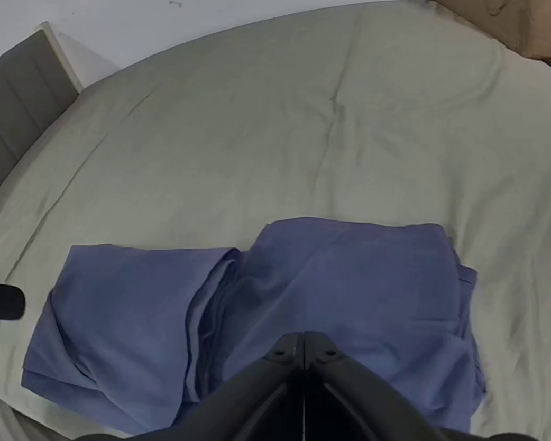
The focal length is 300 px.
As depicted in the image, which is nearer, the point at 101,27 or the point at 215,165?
the point at 215,165

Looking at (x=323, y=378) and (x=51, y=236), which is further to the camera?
(x=51, y=236)

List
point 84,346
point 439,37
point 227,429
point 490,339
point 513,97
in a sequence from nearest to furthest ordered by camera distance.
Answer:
point 227,429
point 490,339
point 84,346
point 513,97
point 439,37

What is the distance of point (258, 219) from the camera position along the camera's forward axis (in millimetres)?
305

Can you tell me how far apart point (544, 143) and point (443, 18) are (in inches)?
22.95

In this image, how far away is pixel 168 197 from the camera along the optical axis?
370mm

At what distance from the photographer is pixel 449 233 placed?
0.766 feet

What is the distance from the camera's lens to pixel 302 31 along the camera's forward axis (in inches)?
27.52

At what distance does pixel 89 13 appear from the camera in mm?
870

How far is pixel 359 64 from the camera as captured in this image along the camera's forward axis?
1.582 ft

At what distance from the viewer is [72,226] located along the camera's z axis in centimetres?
39.8

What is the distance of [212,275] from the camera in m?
0.245

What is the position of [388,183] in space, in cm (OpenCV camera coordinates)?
(11.4, -3.8, 28.9)

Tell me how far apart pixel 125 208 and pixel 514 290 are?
17.72 inches

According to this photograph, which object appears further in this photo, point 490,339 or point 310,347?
point 490,339

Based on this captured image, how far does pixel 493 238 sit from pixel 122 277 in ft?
1.165

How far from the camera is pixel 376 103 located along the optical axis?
384 millimetres

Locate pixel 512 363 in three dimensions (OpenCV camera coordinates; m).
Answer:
(0.166, 0.105, 0.153)

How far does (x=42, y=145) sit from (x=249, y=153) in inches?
32.63

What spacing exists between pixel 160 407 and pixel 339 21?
896 millimetres

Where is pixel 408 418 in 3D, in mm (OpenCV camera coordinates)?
(30, 46, 55)

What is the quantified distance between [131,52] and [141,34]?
93mm

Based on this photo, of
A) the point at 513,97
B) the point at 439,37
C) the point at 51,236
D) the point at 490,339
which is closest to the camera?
the point at 490,339
